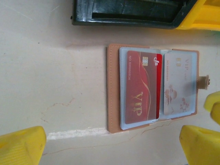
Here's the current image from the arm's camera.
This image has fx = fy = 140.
[request] Which side of the fingers is the black bin seen at <103, 21> on, and how far over (inches)? Reply in plain English.
[reply] 0.3 inches left or so.
[request] How far must the jaws travel forward to reach the level of the black bin seen at <103, 21> (inches)? Reply in plain English.
[reply] Close to 2.3 inches.
[request] Are the gripper fingertips closer than 2 inches to the opened card holder seen at <113, 89>? Yes or no?
[reply] no
